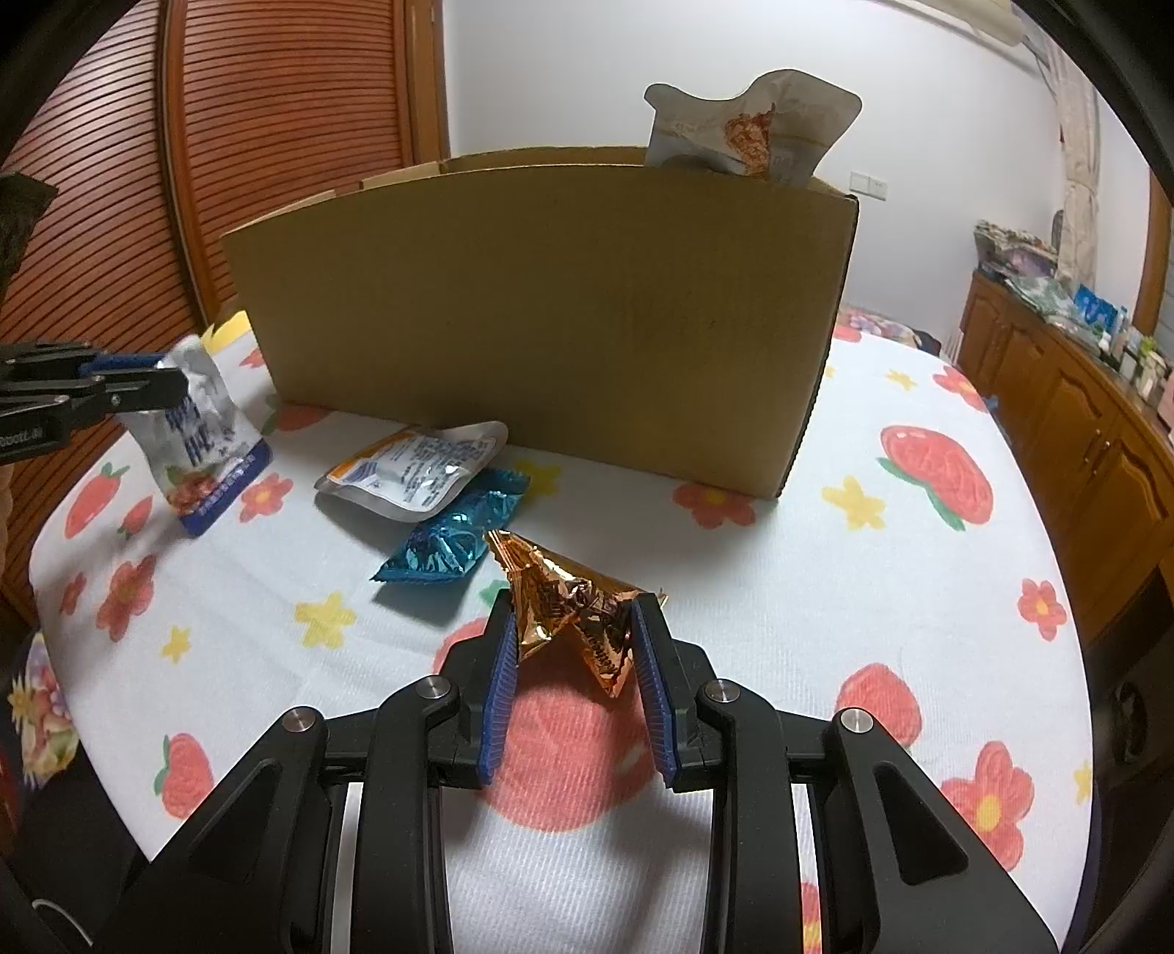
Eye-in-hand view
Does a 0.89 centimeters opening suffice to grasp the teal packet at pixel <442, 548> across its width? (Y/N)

N

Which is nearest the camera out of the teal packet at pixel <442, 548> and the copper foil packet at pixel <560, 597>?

copper foil packet

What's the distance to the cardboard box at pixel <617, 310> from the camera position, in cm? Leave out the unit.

14.0

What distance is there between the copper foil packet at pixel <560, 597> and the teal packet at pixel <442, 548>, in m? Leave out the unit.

0.054

